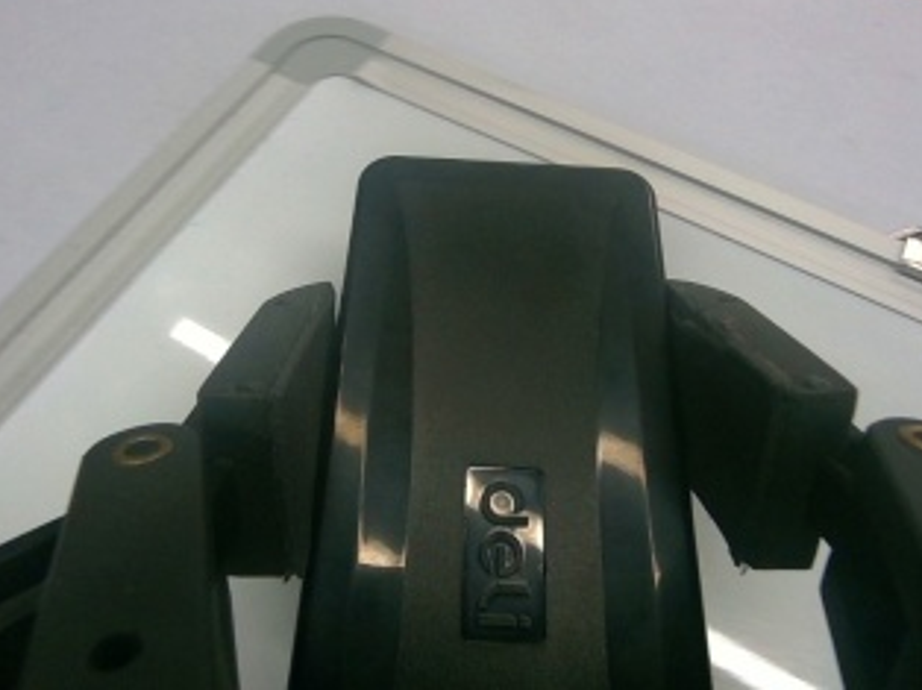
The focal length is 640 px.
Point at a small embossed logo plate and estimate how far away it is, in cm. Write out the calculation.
Position in the image: (506, 565)
Edge pixels: (503, 468), (503, 638)
Apparent span = 638 − 468 = 170 px
Physical span ≈ 1.9 cm
Distance from the camera = focal length × physical span / apparent span = 640 × 1.9 / 170 = 7.2 cm
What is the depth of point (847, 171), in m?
0.162
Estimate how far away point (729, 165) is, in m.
0.161
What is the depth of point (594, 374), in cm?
8.4
